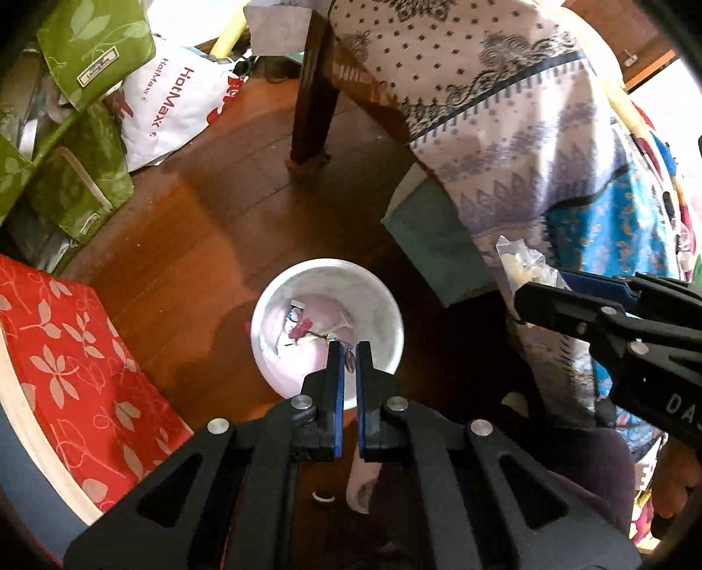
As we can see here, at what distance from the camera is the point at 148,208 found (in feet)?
1.47

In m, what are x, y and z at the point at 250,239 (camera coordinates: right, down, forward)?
(-0.200, -0.085, 0.501)

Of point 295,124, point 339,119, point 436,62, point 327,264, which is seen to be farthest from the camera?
point 339,119

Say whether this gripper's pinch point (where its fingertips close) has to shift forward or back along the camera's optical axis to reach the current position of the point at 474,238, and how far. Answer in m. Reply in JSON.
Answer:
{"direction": "forward", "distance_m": 0.111}

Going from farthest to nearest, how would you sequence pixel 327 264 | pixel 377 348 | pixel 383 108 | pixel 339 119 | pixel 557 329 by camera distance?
pixel 339 119 → pixel 377 348 → pixel 327 264 → pixel 383 108 → pixel 557 329

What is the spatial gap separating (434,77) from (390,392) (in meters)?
0.24

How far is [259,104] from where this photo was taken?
22.22 inches

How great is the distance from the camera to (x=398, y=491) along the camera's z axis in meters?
0.30

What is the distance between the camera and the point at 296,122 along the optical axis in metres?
0.42

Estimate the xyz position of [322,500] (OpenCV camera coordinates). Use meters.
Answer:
(-0.058, 0.427, 0.397)

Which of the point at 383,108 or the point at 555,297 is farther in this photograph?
the point at 383,108

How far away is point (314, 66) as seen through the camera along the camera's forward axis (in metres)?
0.28

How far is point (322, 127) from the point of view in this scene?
44.0cm

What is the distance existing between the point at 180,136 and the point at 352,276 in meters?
0.53

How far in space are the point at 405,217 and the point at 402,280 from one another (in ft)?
0.44

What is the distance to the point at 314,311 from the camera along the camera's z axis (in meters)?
0.47

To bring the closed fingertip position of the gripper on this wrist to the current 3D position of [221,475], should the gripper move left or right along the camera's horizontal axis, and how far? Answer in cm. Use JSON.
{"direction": "left", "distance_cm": 3.3}

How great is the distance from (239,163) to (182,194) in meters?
0.14

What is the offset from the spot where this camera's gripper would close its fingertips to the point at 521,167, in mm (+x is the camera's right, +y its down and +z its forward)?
(132, -124, 33)

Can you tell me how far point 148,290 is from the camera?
42.5 centimetres

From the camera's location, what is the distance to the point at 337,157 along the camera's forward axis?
23.15 inches

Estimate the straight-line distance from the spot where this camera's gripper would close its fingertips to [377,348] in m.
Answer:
0.25

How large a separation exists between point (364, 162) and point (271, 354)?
18.97 inches

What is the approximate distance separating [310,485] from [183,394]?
308 mm

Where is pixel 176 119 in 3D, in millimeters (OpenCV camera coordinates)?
(-386, -361, 416)

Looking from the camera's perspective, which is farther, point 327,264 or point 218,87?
point 218,87
